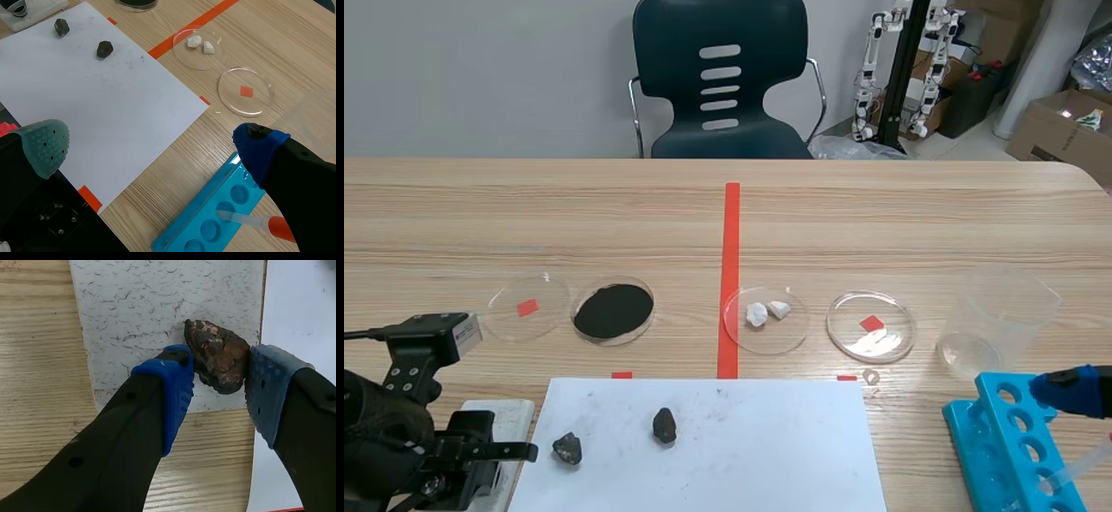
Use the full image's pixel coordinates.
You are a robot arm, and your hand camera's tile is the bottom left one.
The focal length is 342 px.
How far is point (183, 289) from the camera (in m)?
0.110
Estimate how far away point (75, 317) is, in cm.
12.2
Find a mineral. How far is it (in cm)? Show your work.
Location: (216, 354)
Endpoints: (193, 354), (248, 361)
Size in the image = √((248 − 193)² + (361 − 354)²) = 55 px
Physical size ≈ 2.1 cm
Depth = focal length × physical size / size in the image = 342 × 2.1 / 55 = 13.1 cm
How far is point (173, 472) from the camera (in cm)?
15.9
